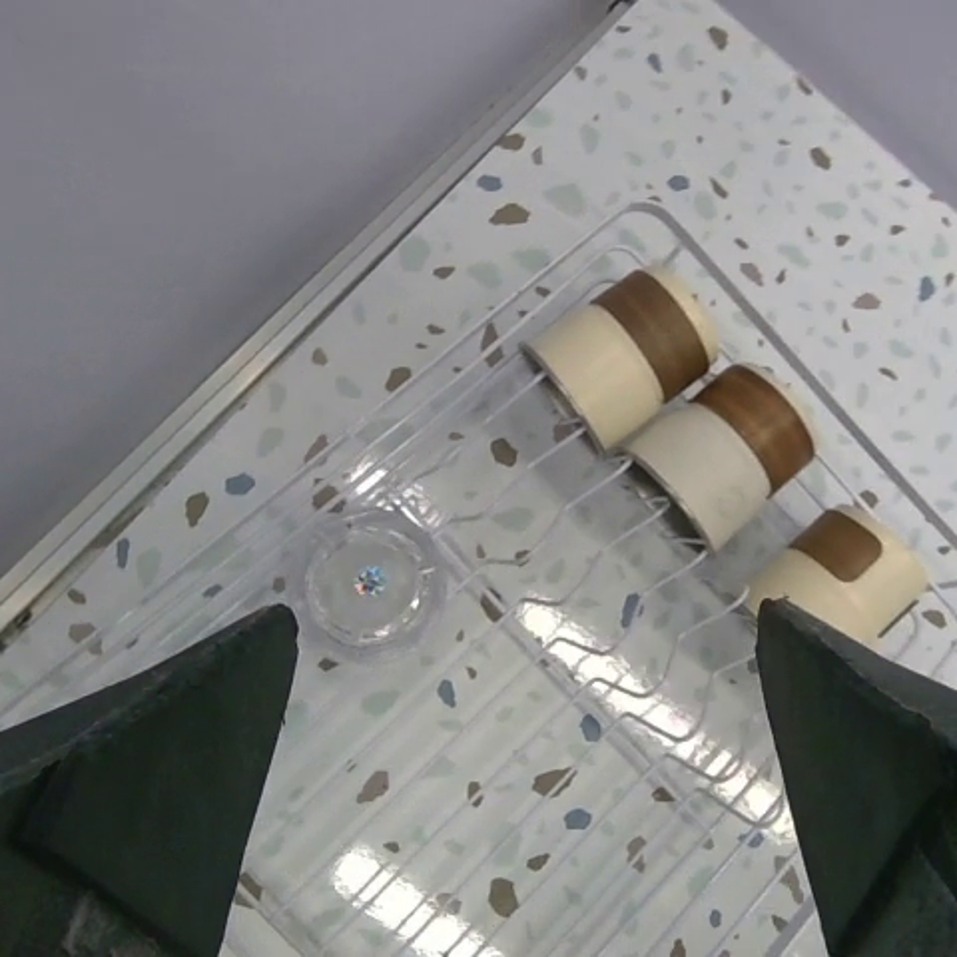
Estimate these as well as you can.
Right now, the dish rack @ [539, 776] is 328 millimeters from the gripper tips.
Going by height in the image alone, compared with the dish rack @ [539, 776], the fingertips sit higher.
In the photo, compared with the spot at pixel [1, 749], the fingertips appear higher.
